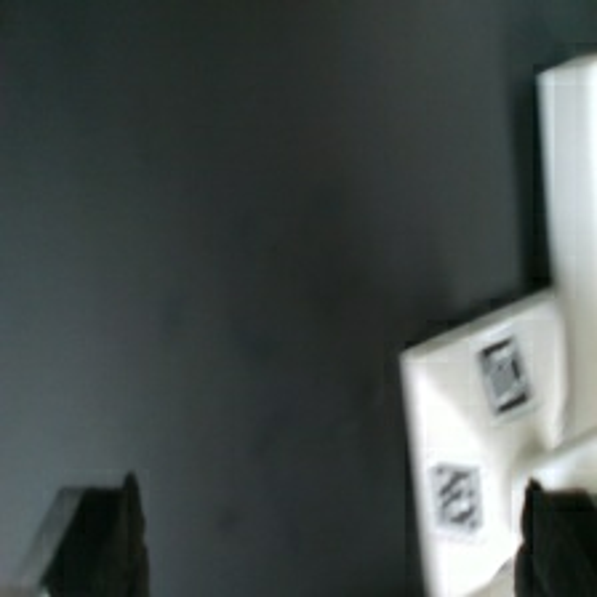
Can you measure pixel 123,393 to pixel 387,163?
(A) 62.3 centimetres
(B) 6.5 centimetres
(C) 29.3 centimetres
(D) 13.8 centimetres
D
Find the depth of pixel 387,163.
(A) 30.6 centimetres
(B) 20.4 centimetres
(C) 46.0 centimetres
B
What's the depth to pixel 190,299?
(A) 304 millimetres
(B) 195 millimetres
B
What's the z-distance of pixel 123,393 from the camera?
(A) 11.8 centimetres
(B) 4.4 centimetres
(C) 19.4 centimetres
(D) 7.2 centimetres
C
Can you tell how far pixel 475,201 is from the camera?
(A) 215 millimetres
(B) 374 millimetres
A
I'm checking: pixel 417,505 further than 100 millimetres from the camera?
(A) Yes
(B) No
A
